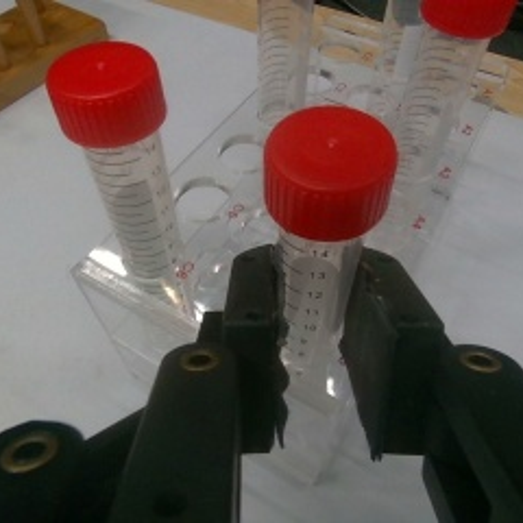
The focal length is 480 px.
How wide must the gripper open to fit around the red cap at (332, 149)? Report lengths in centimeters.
about 1.6 centimeters
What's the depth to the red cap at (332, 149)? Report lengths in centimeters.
about 5.9 centimeters
